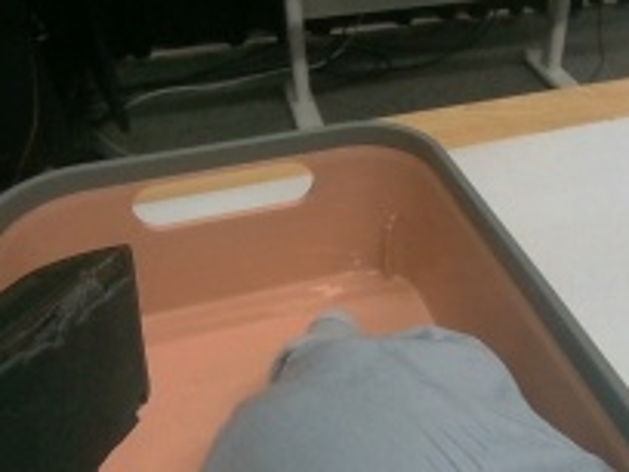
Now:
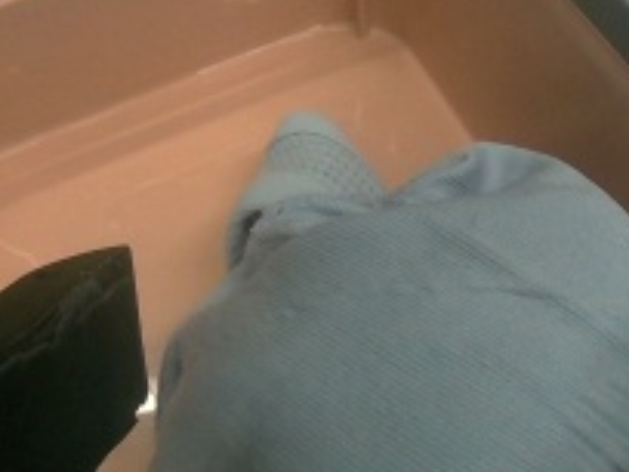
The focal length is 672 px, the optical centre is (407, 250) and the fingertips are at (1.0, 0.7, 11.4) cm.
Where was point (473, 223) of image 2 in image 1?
[407, 346]
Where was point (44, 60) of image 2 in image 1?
[188, 264]
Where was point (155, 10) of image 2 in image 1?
[261, 244]
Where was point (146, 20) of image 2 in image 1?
[254, 248]
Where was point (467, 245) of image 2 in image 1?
[400, 355]
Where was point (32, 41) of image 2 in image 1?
[185, 252]
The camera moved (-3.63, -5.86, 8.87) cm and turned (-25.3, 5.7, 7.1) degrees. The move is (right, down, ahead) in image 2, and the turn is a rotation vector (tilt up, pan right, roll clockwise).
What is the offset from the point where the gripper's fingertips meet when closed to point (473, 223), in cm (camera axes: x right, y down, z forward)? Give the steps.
Same point in image 1: (407, 346)
Lens distortion: small
With the camera's turn undone = (407, 346) rotated by (25.3, -5.7, -7.1) degrees = (331, 46)
Shift in y = 46 − 223 = -177 px
Pixels from centre = 46 − 250 = -204 px
Depth = (focal length × move down − pixels from centre × move ahead) ÷ shift = (672 × (-5.86) − (-204) × 8.87) ÷ (-177) = (-3937.92 − (-1809.48)) ÷ (-177) = -2128.44 ÷ (-177) = 12.0 cm
Right of the camera = (x − centre x) × depth ÷ focal length = (473 − 407) × 12.0 ÷ 672 = 1.2 cm
Down from the camera = (y − centre y) × depth ÷ focal length = (223 − 250) × 12.0 ÷ 672 = -0.5 cm
Offset = (right, down, depth) − fingertips = (1.2, -0.5, 12.0) − (1.0, 0.7, 11.4) = (0.2, -1.2, 0.6) cm
Would closing now pinch that exact spot? maybe
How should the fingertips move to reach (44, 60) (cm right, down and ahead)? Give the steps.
Same point in image 1: (188, 264)
Lens distortion: small
With the camera's turn undone = (188, 264) rotated by (25.3, -5.7, -7.1) degrees = (71, -19)
Shift in y = -19 − 60 = -79 px
Pixels from centre = -19 − 250 = -269 px
Depth = (focal length × move down − pixels from centre × move ahead) ÷ shift = (672 × (-5.86) − (-269) × 8.87) ÷ (-79) = (-3937.92 − (-2386.03)) ÷ (-79) = -1551.89 ÷ (-79) = 19.6 cm
Right of the camera = (x − centre x) × depth ÷ focal length = (44 − 407) × 19.6 ÷ 672 = -10.6 cm
Down from the camera = (y − centre y) × depth ÷ focal length = (60 − 250) × 19.6 ÷ 672 = -5.5 cm
Offset = (right, down, depth) − fingertips = (-10.6, -5.5, 19.6) − (1.0, 0.7, 11.4) = (-11.6, -6.2, 8.2) cm
Would closing now pinch that exact spot? no
